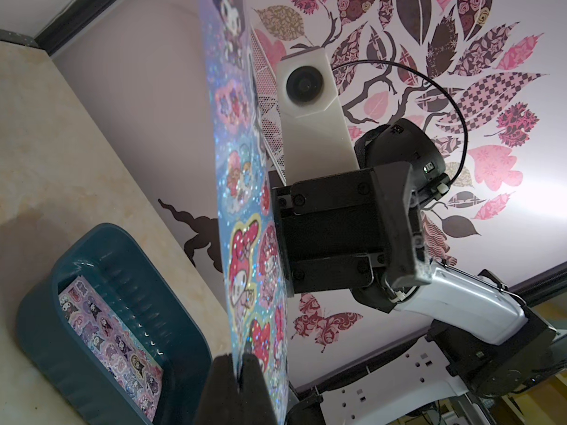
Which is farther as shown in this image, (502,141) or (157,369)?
(502,141)

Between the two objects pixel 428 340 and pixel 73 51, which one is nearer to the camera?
pixel 428 340

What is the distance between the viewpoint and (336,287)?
0.693ft

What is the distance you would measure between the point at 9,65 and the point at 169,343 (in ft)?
1.509

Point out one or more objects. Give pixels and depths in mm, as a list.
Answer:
- sticker sheet (242,240): 99 mm

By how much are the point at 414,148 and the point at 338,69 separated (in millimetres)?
466

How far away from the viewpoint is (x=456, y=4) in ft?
2.189

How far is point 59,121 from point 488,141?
2.848 ft

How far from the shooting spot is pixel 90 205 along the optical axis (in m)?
0.436

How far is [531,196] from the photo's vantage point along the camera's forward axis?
32.39 inches

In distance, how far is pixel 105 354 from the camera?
32.4 cm

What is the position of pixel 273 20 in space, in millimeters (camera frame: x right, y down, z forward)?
(-24, -367, 627)

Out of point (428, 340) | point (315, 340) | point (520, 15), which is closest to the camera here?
point (428, 340)

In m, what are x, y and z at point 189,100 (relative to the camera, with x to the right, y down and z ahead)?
(-0.207, -0.230, 0.649)

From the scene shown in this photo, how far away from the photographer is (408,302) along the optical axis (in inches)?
13.45

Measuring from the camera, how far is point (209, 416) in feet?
0.227

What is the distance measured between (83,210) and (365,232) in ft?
1.311

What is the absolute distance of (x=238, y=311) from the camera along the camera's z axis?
93mm
